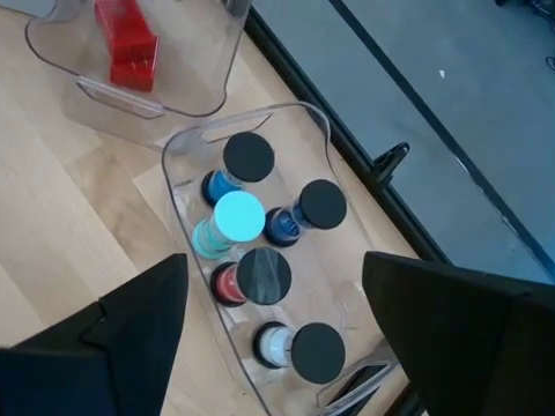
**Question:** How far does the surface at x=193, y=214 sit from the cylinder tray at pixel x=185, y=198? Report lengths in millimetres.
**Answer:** 20 mm.

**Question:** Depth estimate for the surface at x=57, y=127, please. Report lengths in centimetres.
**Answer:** 36.7 cm.

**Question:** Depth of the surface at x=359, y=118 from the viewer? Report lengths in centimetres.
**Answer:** 168.1 cm.

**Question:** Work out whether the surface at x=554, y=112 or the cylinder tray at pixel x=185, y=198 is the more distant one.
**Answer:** The surface at x=554, y=112.

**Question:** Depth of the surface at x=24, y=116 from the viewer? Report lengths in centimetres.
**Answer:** 35.7 cm.

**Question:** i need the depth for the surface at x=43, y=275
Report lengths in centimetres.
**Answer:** 32.6 cm.

